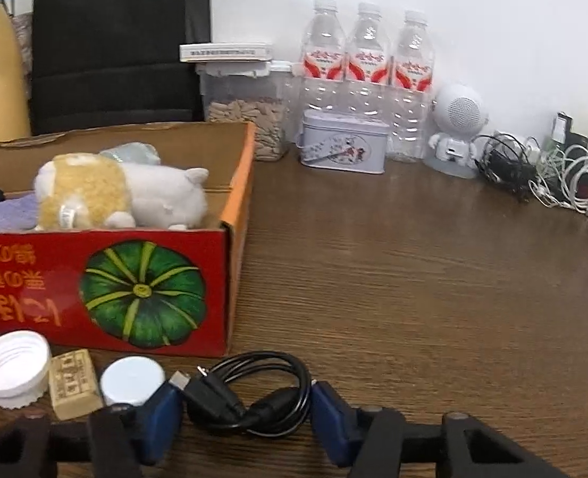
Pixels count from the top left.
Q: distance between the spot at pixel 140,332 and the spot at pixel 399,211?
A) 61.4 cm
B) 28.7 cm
B

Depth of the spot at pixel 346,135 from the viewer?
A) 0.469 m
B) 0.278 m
A

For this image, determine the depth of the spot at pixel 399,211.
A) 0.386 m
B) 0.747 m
A

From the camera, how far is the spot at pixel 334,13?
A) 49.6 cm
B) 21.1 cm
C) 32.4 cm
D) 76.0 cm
A

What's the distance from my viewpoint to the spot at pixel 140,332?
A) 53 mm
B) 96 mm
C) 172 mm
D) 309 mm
C

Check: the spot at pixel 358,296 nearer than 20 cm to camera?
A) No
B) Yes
A

